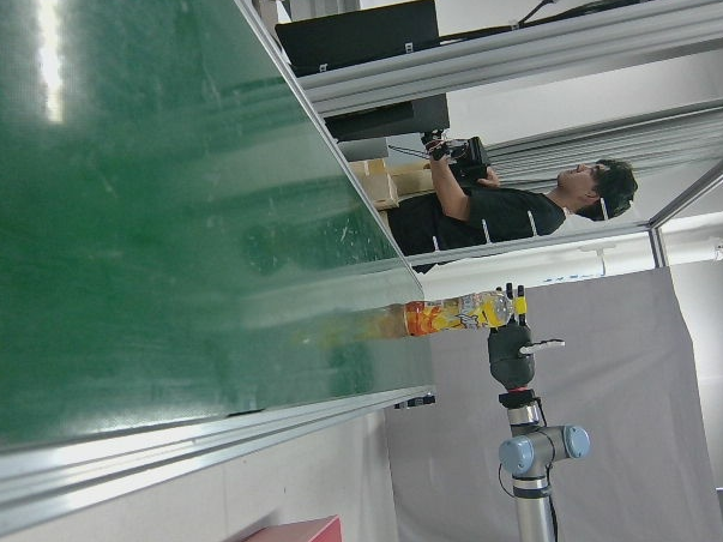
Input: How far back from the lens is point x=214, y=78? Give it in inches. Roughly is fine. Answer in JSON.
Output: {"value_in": 11}
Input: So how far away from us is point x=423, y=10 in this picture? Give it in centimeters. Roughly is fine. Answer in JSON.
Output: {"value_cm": 106}
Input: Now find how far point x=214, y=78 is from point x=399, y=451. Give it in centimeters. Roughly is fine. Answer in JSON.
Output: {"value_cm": 160}
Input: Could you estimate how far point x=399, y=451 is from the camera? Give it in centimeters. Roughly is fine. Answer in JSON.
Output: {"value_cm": 173}
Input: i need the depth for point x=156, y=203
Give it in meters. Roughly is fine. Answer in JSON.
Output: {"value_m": 0.21}
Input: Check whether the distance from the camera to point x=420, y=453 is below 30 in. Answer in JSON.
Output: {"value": false}
